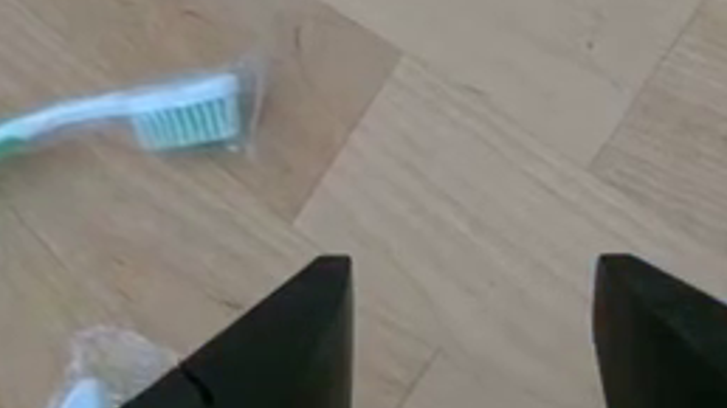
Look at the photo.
The green toothbrush @ (1, 144) appears at a camera distance of 24.2 centimetres.
Along the depth axis, the spot at (593, 198) lies beyond the spot at (297, 302) by 9.0 centimetres.
From the spot at (601, 322) to the green toothbrush @ (1, 144) it is 18.7 centimetres.
The depth at the spot at (601, 209) is 18.0 centimetres.
Measured point to point, the spot at (587, 220) and the spot at (94, 322) are 12.5 centimetres apart.
Looking at the spot at (94, 322) and the spot at (587, 220), the camera sits closer to the spot at (587, 220).
